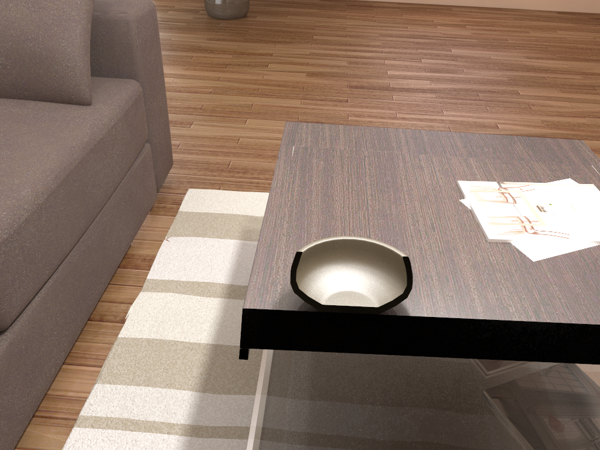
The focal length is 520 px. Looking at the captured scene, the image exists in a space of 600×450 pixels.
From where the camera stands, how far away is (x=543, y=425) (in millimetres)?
1019

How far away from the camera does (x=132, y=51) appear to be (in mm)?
1791

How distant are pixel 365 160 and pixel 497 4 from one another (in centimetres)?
536

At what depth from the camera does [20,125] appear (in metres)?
1.41

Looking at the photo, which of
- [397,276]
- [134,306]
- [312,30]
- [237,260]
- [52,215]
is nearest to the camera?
[397,276]

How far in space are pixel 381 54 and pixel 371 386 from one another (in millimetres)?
3477

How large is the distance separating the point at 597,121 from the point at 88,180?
293cm

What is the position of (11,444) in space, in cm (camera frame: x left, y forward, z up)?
(65, 117, -49)

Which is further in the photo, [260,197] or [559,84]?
[559,84]

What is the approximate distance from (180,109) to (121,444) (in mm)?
2136

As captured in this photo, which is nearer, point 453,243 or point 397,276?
point 397,276

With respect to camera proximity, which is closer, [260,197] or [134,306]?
[134,306]

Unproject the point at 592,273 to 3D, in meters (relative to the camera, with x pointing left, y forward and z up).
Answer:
(-0.55, 0.98, -0.09)

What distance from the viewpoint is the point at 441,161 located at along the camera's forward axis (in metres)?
1.34

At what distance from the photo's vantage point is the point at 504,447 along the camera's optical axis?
993 millimetres

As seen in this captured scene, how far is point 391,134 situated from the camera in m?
1.47

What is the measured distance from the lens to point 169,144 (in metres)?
2.20

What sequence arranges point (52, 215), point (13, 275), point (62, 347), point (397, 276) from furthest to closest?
point (62, 347) → point (52, 215) → point (13, 275) → point (397, 276)

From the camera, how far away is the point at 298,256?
880mm

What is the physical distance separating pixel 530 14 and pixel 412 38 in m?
1.87

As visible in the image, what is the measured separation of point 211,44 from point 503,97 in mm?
2255

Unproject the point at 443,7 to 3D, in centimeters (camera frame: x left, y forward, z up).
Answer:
(-157, 568, 238)

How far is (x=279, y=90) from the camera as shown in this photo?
3335 mm
